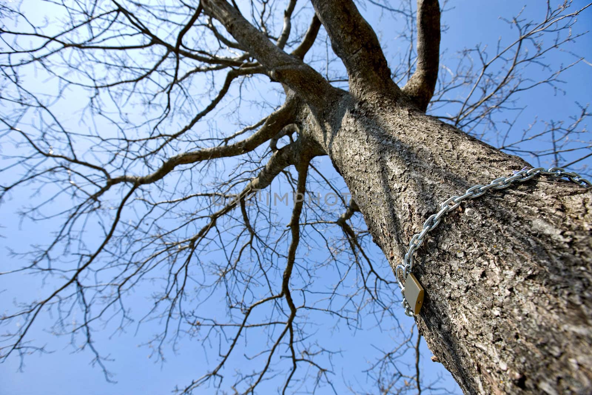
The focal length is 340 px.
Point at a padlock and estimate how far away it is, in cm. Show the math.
Position in the image: (414, 293)
Opposite edges: (410, 273), (417, 314)
Size in the image = √((417 − 410)² + (314 − 273)²) = 42 px
True size ≈ 5.2 cm
Depth = focal length × true size ÷ size in the image = 340 × 5.2 ÷ 42 = 42.1 cm
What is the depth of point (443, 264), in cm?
40.1
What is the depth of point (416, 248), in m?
0.432
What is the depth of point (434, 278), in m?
0.409
